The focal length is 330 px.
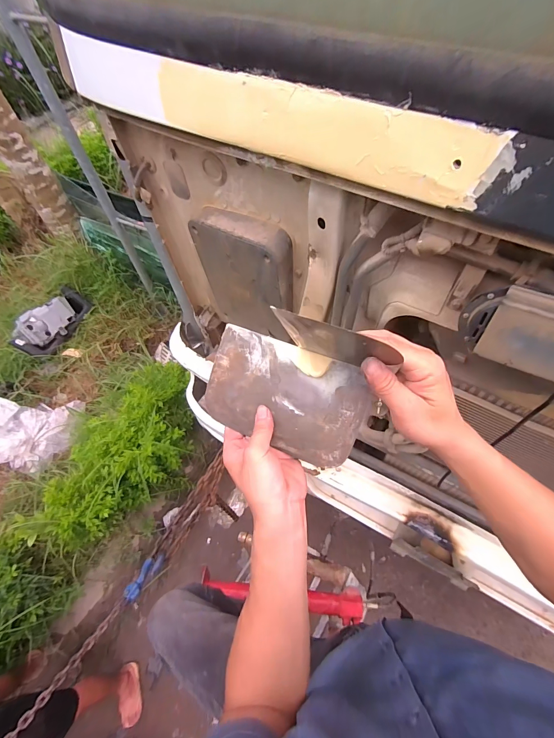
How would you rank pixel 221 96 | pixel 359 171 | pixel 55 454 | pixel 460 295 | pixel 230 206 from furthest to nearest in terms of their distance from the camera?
pixel 55 454
pixel 230 206
pixel 460 295
pixel 221 96
pixel 359 171

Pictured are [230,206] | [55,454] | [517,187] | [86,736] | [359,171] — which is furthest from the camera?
[55,454]

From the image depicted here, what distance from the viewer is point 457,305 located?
550 millimetres

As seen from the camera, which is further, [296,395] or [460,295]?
[460,295]

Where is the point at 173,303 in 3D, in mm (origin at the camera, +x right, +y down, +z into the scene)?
(-772, -475, 2587)

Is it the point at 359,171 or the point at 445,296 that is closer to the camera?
the point at 359,171

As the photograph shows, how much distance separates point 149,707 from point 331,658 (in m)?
1.775

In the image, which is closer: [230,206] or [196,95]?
[196,95]

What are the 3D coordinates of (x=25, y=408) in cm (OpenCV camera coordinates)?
(-173.0, 28.5, 232.7)

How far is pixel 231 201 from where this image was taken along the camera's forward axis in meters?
0.696

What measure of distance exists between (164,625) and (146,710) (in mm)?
1564

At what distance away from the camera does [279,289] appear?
2.360ft

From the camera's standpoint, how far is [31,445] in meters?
2.203

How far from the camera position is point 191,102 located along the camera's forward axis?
492 millimetres

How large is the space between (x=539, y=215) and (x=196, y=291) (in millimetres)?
900

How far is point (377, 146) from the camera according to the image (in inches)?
15.20

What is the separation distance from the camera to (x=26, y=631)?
1483 millimetres

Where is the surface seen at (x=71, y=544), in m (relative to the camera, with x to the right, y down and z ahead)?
(-1.092, 0.943, 1.718)

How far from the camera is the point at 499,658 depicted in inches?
10.98

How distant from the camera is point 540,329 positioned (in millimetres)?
427

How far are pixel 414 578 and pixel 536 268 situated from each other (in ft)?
6.395

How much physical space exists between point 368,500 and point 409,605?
1.149 metres

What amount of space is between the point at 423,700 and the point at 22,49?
7.869ft
